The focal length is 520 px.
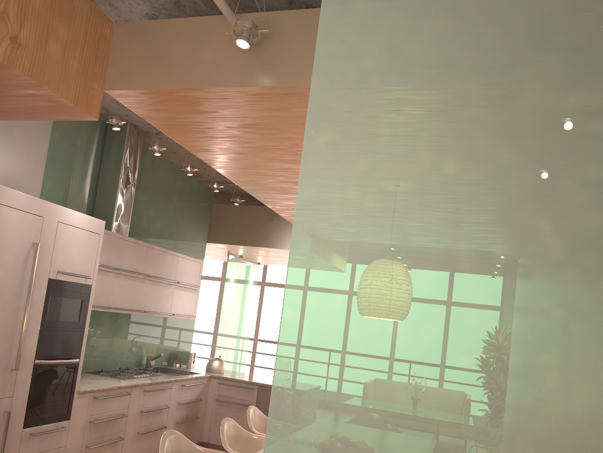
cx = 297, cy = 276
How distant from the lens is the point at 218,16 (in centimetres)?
273

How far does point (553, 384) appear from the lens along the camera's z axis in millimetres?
1106

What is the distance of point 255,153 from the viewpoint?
12.1ft

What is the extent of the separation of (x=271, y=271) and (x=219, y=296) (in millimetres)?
1378

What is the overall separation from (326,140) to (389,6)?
0.38 metres

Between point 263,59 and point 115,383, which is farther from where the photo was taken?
point 115,383

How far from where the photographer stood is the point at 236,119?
308 cm

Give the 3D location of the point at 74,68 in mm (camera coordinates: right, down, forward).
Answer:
(-1155, -1077, 2690)

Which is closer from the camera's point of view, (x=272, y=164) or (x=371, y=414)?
(x=371, y=414)

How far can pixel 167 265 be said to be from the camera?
5811 mm

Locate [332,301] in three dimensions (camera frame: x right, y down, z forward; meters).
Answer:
(0.09, 0.06, 1.27)

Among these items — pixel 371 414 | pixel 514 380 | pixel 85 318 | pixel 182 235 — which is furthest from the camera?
pixel 182 235

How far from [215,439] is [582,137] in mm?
5797

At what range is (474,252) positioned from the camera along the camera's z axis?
1.19 metres

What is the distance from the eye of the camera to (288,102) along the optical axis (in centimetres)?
275

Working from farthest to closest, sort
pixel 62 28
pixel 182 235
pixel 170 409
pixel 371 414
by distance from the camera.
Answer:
pixel 182 235 → pixel 170 409 → pixel 62 28 → pixel 371 414

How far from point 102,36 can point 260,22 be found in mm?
909

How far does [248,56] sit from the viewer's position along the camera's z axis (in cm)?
265

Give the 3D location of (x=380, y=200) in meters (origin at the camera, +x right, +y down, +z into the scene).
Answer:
(0.20, -0.19, 1.27)

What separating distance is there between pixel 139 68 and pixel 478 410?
2.56 metres

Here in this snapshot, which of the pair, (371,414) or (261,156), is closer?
(371,414)

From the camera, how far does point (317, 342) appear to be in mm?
1273

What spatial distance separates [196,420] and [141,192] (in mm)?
2712
